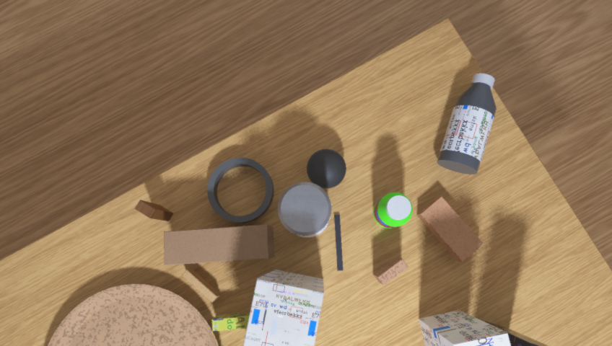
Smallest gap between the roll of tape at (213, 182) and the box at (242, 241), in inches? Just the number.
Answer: 0.3
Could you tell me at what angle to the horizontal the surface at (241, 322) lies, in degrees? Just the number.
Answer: 0
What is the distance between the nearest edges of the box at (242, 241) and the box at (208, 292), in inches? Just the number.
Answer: 0.3
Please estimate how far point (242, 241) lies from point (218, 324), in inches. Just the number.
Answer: 4.8
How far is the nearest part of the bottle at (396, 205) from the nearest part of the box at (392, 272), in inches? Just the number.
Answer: 1.7
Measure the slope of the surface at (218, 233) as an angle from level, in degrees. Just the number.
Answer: 0
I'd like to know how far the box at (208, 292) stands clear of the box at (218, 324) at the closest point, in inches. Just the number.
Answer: 0.8
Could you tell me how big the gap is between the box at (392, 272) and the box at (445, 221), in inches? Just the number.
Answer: 2.5
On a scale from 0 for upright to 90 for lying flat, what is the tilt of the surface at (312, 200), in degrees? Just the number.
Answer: 90
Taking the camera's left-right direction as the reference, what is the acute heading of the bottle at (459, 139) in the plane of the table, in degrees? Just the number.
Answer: 71
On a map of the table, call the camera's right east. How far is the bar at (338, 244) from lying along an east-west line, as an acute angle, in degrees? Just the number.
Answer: 87
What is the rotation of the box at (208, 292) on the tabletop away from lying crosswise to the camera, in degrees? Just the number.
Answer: 40
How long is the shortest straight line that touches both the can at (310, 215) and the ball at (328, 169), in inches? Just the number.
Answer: 0.3
